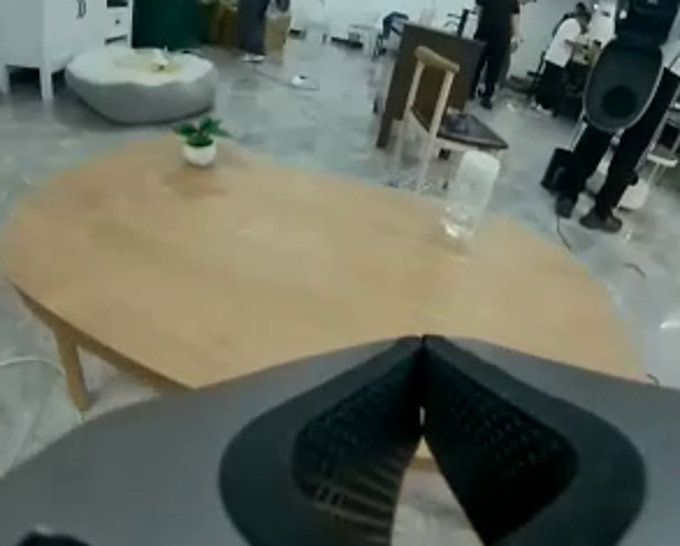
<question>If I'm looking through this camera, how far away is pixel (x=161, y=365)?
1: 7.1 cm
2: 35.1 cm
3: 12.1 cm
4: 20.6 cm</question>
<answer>2</answer>
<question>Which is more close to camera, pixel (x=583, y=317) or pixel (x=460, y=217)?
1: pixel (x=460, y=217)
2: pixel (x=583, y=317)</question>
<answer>2</answer>
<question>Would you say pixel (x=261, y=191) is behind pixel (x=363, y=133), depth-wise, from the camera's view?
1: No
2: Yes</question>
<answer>1</answer>
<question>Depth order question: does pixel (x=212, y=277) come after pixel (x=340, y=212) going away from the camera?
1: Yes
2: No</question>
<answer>2</answer>
